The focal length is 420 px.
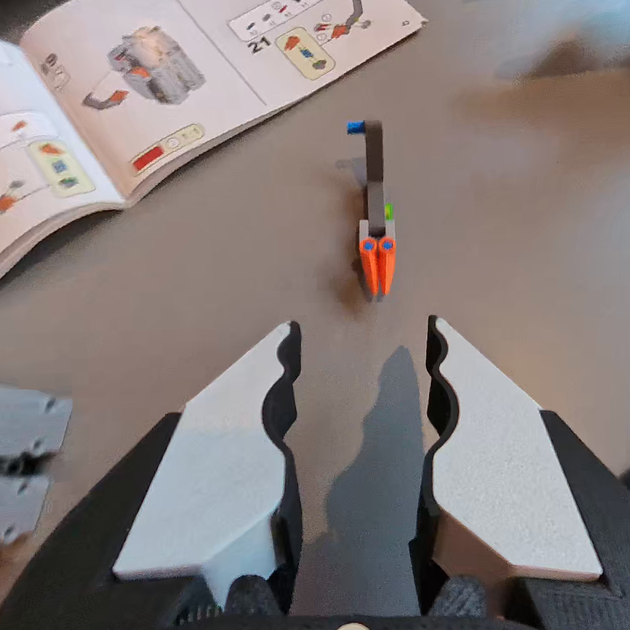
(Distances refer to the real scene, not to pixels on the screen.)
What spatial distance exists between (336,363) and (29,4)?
276 mm

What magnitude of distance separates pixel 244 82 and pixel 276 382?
0.191 metres

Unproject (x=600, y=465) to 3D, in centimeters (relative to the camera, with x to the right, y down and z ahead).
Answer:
(5.5, 2.9, 7.0)

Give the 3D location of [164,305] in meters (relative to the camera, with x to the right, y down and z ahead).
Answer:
(-0.067, -0.002, 0.203)

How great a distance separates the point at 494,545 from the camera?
0.058m

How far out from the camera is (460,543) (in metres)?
0.061

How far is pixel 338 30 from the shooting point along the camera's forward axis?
0.799 ft

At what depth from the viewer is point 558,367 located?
16.5 cm

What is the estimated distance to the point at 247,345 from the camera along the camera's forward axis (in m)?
0.190

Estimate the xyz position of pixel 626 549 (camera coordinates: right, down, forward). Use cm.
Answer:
(4.9, 3.7, 5.5)

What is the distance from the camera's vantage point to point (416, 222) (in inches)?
7.83

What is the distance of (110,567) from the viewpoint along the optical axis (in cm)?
6.3

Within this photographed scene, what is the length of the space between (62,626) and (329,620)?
3.7 centimetres

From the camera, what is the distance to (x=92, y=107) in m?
0.239

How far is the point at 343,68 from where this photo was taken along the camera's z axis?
23.5 cm
